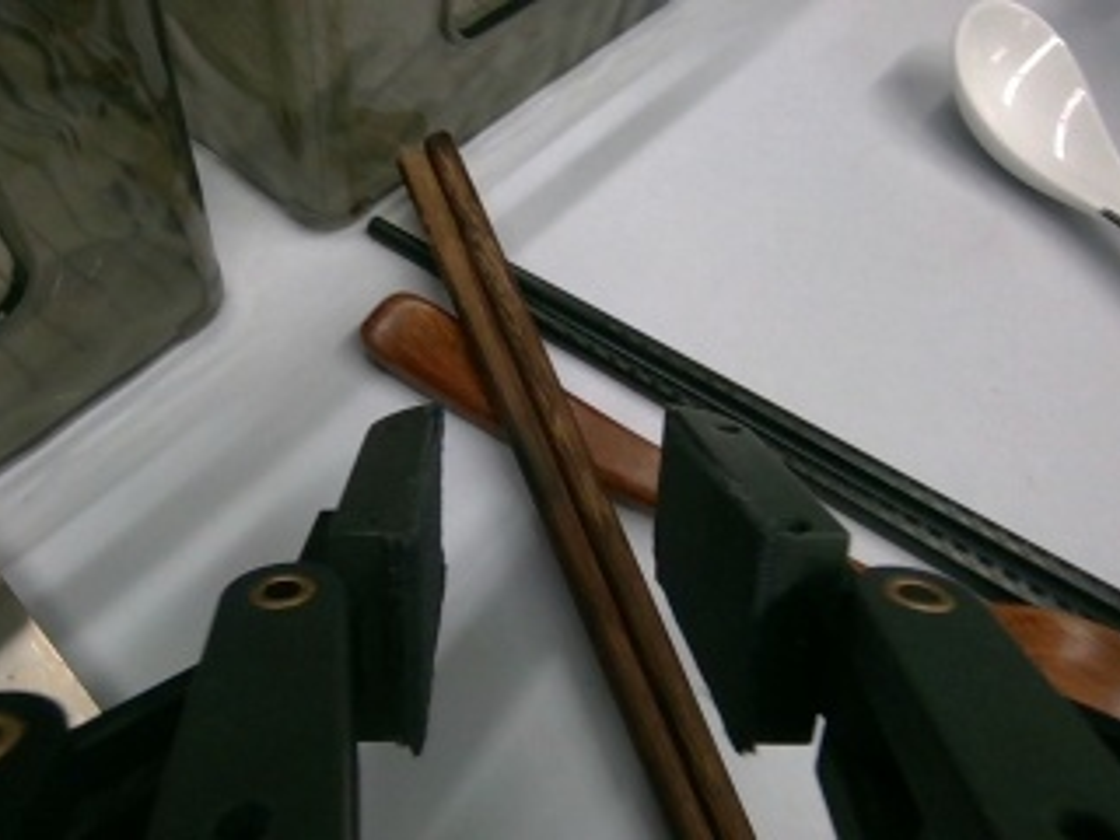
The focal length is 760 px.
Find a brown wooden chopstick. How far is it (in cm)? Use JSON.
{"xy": [638, 659], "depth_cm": 12.4}
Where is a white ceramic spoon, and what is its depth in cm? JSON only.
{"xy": [1023, 96], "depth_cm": 20.3}
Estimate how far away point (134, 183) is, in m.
0.115
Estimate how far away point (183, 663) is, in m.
0.121
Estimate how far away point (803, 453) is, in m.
0.151
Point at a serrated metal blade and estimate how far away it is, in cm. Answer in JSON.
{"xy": [8, 659], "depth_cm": 11.3}
